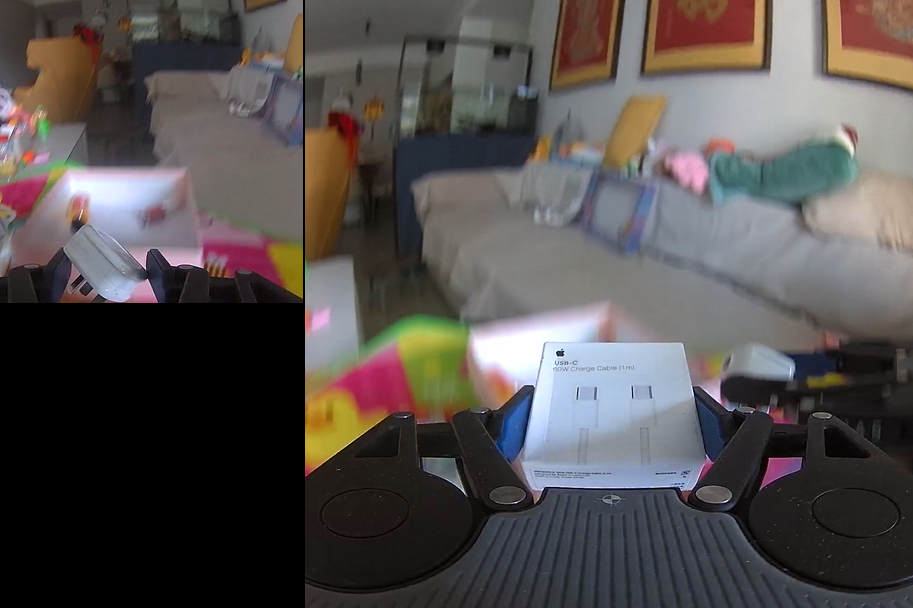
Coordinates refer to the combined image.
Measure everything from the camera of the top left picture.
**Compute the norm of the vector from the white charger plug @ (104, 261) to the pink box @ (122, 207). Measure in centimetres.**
roughly 33.0 centimetres

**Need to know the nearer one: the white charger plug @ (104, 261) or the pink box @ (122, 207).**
the white charger plug

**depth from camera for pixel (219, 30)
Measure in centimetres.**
roughly 243.2 centimetres

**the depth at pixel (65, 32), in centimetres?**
roughly 518.6 centimetres

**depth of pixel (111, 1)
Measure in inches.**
roughly 196.6 inches

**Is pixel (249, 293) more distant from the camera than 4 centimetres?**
yes

